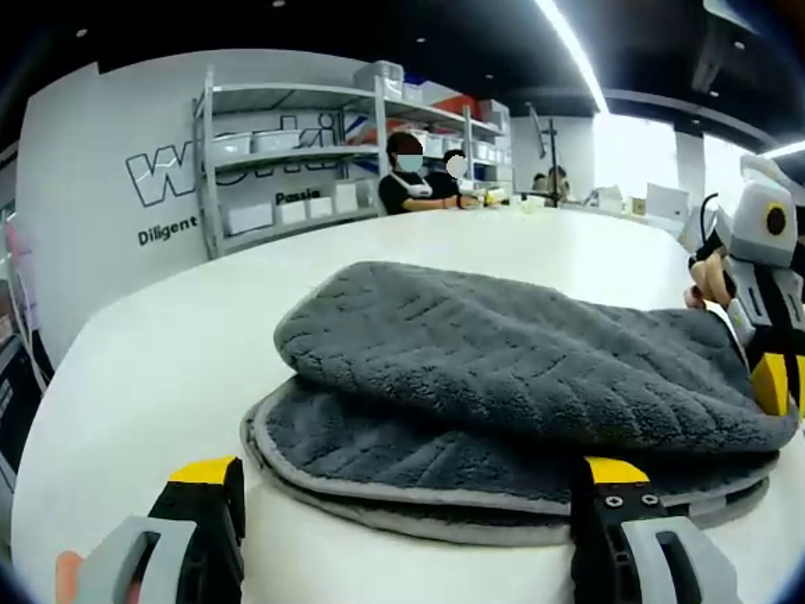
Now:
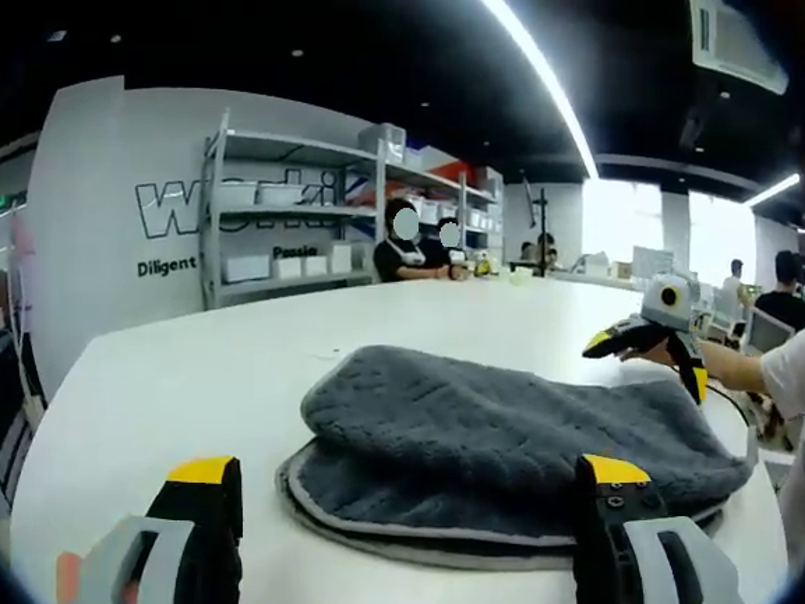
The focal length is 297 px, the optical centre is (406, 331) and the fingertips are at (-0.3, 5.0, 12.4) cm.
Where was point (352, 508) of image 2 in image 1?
[326, 461]
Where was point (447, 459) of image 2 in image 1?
[449, 391]
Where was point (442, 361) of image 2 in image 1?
[445, 275]
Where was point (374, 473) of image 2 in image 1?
[357, 415]
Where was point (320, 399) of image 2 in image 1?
[294, 325]
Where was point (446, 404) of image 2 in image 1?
[449, 322]
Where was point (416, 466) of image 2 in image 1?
[409, 403]
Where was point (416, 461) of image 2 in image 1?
[409, 395]
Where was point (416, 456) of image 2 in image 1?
[409, 389]
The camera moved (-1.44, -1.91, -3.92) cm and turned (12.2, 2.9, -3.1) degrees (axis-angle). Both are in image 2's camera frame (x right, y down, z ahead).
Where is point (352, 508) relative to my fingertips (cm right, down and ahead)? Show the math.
Match in image 1: (326, 461)
Lens distortion: large, but it has little effect on this depth
Without the rotation = (326, 461) rotated by (-12.2, -2.9, 3.1) degrees = (288, 543)
Disparity in x = 288 − 352 = -64 px
Pixels from centre = 288 − 406 = -118 px
Depth = (focal length × move right − pixels from centre × move ahead) ÷ disparity = (297 × (-1.44) − (-118) × (-3.92)) ÷ (-64) = (-427.68 − 462.56) ÷ (-64) = -890.24 ÷ (-64) = 13.9 cm
Right of the camera ≈ -2.9 cm
Down from the camera ≈ 9.6 cm
From the fingertips = (right, down, depth) − fingertips = (-2.9, 9.6, 13.9) − (-0.3, 5.0, 12.4) = (-2.6, 4.6, 1.5) cm
Between the fingers? no
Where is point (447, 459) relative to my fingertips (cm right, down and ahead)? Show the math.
Match in image 1: (449, 391)
Lens distortion: too large to triangulate
Depth by eye ≈ 14.7 cm
Right of the camera ≈ 2.2 cm
Down from the camera ≈ 6.8 cm
From the fingertips = (right, down, depth) − fingertips = (2.2, 6.8, 14.7) − (-0.3, 5.0, 12.4) = (2.5, 1.8, 2.3) cm
Between the fingers? no
